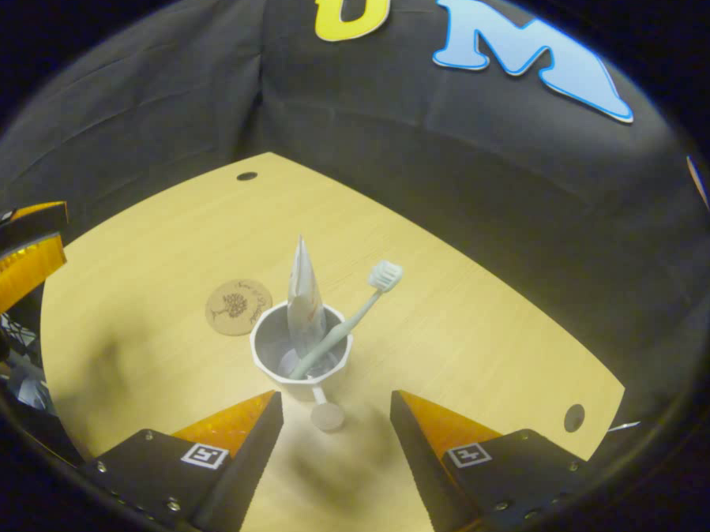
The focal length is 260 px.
Quick one: depth of the point at 212,462 in metres? A rough figure will do. Use a full sentence. Answer: The camera sees the point at 212,462 at a depth of 0.05 m.
Give a pixel on the coaster, and its distance along the optical axis in metres. Answer: 238,306, 0.31 m
Camera-to-point at 522,218 range in metres? A rough figure will do. Use a full sentence. Answer: The distance from the camera to the point at 522,218 is 0.36 m.
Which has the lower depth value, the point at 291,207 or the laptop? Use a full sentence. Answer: I can't spot any laptop.
